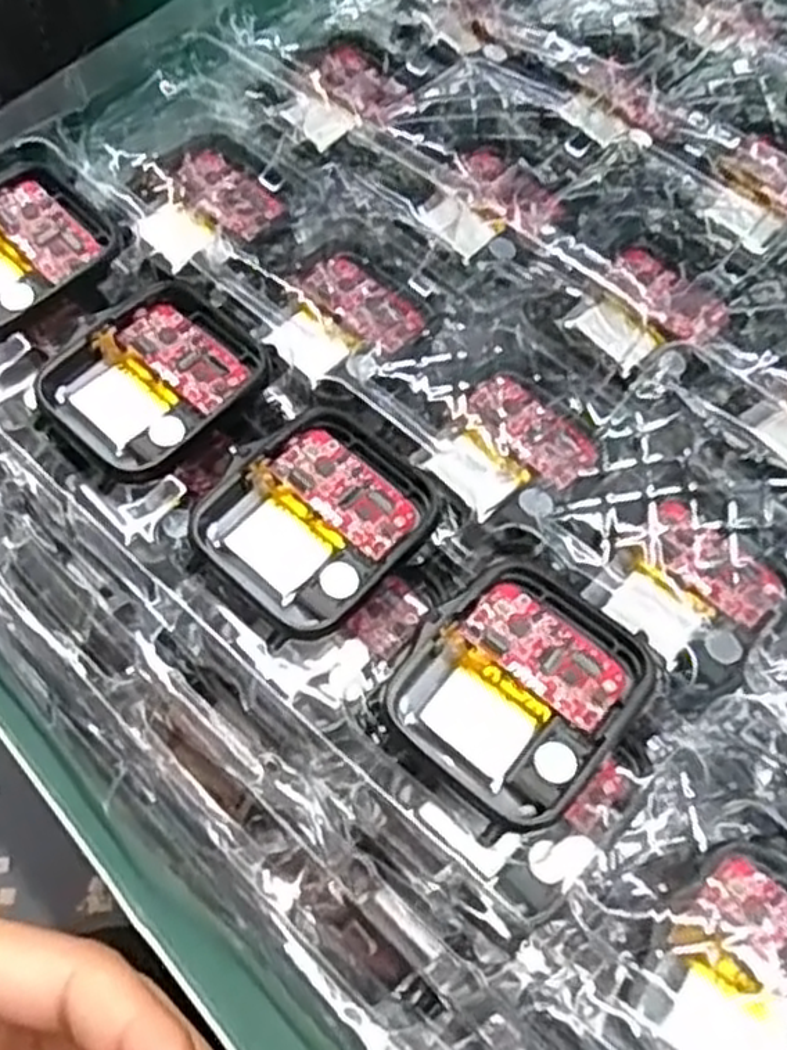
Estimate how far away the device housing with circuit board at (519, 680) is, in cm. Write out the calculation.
Edges: (577, 597), (439, 781)
Real size ≈ 4.3 cm
Size in pixels = sqrt((577 - 439)^2 + (781 - 597)^2) = 230 px
Focal length ≈ 930 px
Distance from the camera = focal length * real size / size in pixels = 930 * 4.3 / 230 = 17.4 cm
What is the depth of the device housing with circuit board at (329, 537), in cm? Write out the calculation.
Edges: (220, 588), (374, 434)
Real size ≈ 4.3 cm
Size in pixels = sqrt((374 - 220)^2 + (588 - 434)^2) = 218 px
Distance from the camera = focal length * real size / size in pixels = 930 * 4.3 / 218 = 18.3 cm
